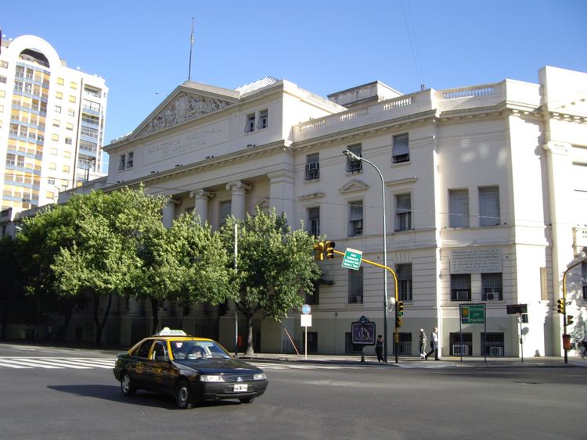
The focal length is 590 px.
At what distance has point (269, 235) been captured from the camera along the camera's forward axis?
117ft

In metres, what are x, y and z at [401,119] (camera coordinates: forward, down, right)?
(35.25, -6.02, 6.46)

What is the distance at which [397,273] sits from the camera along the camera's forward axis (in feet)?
115

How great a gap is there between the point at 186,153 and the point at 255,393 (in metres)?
38.1

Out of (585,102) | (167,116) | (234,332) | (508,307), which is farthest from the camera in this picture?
(167,116)

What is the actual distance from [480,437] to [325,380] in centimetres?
966

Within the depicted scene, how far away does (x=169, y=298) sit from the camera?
37.2 m

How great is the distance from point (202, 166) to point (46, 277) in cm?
1444

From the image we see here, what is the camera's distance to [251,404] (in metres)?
12.1

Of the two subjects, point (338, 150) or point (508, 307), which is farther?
point (338, 150)

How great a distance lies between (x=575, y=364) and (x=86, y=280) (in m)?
28.1

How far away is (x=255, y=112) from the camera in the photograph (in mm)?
43188

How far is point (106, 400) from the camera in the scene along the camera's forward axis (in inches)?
495

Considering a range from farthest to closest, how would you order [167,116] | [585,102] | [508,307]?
[167,116]
[585,102]
[508,307]

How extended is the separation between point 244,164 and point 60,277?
15.4m

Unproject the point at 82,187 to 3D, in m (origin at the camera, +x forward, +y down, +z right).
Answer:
(61.72, -3.35, -22.02)

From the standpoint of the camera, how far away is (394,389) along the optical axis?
15391mm

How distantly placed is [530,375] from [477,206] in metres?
14.3

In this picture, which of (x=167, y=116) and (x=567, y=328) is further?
(x=167, y=116)

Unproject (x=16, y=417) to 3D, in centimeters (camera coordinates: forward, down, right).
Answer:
(1038, 348, -487)

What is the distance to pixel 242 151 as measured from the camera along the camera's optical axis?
42.1 metres

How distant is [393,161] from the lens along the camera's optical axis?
36.1 meters

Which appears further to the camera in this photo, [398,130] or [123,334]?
[123,334]
